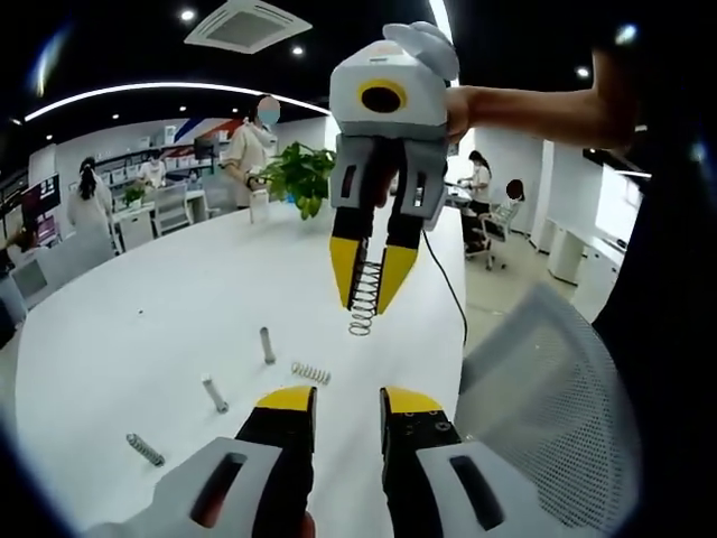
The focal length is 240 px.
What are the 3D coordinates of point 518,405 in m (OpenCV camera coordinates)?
(0.212, 0.161, 0.216)

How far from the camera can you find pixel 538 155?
11.471ft

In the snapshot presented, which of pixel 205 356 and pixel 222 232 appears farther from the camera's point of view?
pixel 222 232

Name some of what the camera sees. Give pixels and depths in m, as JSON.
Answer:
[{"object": "loose spring", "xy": [312, 373], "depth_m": 0.293}]

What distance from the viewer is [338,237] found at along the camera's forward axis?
0.518ft

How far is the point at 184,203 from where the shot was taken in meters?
2.32

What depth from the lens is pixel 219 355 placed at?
0.30m

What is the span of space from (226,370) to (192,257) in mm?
513

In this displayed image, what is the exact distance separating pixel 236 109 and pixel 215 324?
6.75 m

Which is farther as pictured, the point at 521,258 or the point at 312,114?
the point at 312,114

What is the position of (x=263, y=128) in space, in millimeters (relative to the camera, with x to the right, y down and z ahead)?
(-633, -1081, 1359)

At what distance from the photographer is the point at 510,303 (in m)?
1.93

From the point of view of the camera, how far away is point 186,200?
2345 millimetres

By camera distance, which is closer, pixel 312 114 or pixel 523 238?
pixel 523 238

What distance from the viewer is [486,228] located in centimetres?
249.0

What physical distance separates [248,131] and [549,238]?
4.84m

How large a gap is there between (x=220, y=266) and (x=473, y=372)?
62.3 centimetres

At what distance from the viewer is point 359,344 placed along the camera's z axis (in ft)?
1.14
